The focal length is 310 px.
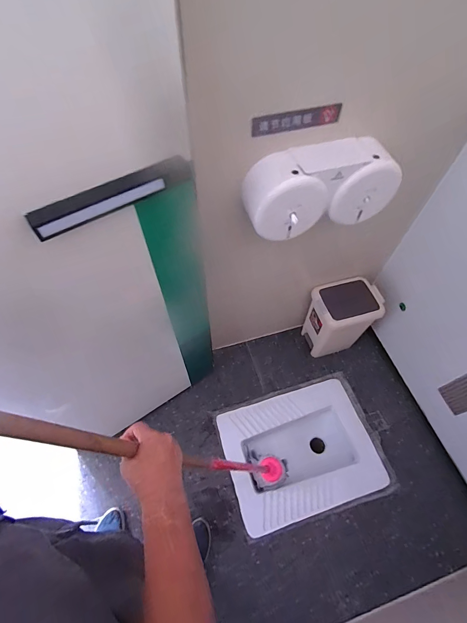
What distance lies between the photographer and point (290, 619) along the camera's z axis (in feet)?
3.14

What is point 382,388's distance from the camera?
134.4cm

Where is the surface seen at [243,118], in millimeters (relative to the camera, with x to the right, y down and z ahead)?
(20, -369, 599)

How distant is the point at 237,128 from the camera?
615mm

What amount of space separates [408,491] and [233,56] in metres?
1.41

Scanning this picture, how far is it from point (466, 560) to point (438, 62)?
1.42 meters

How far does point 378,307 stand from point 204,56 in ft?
3.20

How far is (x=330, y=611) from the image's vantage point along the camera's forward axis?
0.96 m

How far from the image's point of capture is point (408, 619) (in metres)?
0.92

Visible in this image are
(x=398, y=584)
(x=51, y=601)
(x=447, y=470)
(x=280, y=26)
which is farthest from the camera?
(x=447, y=470)

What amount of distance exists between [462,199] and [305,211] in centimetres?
75.7

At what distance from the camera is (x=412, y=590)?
3.279ft

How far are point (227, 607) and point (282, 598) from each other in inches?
6.86

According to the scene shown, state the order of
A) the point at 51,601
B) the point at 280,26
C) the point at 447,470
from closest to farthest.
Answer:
the point at 51,601 < the point at 280,26 < the point at 447,470

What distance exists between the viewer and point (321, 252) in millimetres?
1157

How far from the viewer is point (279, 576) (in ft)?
3.32

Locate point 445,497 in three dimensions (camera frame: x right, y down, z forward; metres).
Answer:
(0.769, 0.673, 1.133)

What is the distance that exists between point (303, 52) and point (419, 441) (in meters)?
1.33

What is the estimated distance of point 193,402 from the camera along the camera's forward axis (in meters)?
1.31

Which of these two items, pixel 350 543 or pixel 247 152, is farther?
pixel 350 543

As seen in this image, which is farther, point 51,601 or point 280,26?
point 280,26

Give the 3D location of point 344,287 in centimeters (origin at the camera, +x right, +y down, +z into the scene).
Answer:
(43.4, -9.3, 121.7)
